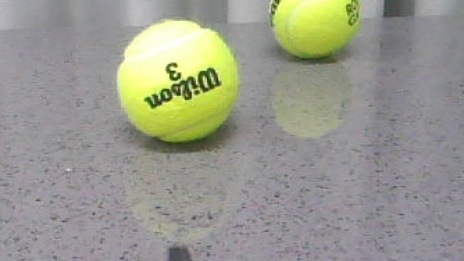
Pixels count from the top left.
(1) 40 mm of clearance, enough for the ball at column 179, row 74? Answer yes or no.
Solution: No
